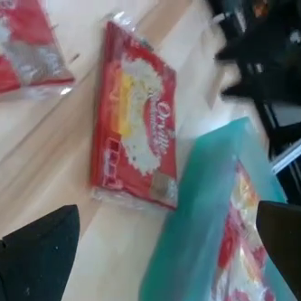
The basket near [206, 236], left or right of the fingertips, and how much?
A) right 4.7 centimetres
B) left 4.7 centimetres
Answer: A) right 4.7 centimetres
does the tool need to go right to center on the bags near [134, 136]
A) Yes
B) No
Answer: B) No
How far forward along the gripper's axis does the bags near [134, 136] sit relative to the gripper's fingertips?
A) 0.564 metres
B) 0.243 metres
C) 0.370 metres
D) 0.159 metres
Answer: D) 0.159 metres
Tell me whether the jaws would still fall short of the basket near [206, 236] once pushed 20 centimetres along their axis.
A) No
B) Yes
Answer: A) No
